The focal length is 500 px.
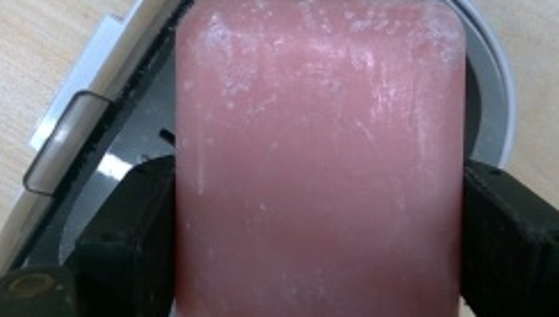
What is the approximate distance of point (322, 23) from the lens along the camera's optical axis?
0.08 metres

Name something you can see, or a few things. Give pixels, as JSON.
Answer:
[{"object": "open white soap case", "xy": [128, 69]}, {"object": "metal clasp", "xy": [60, 133]}]

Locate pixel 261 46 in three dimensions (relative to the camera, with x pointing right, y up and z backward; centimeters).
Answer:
(-0.3, 1.7, -7.6)

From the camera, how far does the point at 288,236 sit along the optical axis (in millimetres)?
78

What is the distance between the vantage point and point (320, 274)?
79 millimetres

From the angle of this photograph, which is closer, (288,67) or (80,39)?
(288,67)

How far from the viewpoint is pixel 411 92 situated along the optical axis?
77 millimetres

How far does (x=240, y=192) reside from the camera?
0.254ft

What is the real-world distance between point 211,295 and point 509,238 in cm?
4.7

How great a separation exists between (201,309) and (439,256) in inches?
1.54

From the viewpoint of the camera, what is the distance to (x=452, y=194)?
8.0cm

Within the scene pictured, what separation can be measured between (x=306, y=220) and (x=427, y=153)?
21 mm

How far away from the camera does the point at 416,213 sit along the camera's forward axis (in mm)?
78

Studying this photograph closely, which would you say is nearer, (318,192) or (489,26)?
(318,192)

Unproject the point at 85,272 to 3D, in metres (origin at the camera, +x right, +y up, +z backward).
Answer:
(-0.027, -0.016, -0.068)

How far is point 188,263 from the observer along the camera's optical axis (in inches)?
3.15

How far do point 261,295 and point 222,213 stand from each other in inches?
0.57

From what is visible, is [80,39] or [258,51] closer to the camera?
[258,51]
